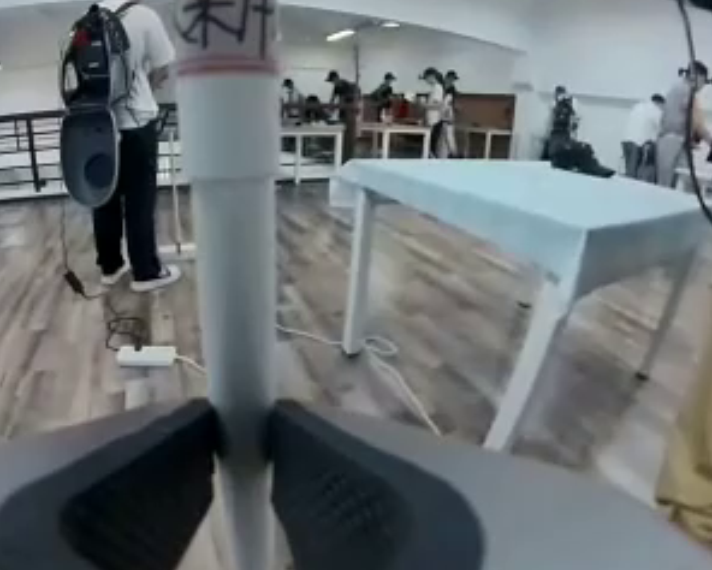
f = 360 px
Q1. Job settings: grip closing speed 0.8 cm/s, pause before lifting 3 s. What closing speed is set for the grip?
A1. The grip closing speed is set to 0.8 cm/s.

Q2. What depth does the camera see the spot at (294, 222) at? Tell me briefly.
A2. The depth is 9.5 ft.

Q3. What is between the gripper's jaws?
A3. A pale upright pole or tube

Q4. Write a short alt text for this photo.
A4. A gripper's dark jaws close around a pale pole in a large room with a cloth-covered table and people working in the background.

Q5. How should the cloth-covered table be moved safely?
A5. Check that its legs are clear of the cable on the floor, then move it slowly so the cloth doesn't slip.

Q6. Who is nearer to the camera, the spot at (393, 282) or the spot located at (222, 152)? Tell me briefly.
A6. It looks like the spot located at (222, 152) is nearer.

